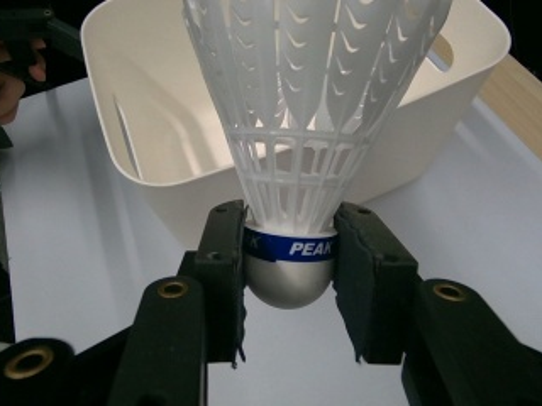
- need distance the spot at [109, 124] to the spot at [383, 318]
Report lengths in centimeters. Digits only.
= 20
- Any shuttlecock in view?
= yes
